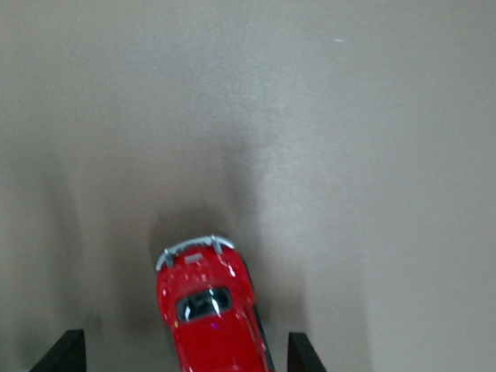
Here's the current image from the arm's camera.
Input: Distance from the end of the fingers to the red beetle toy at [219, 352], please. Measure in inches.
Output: 0.8 inches.
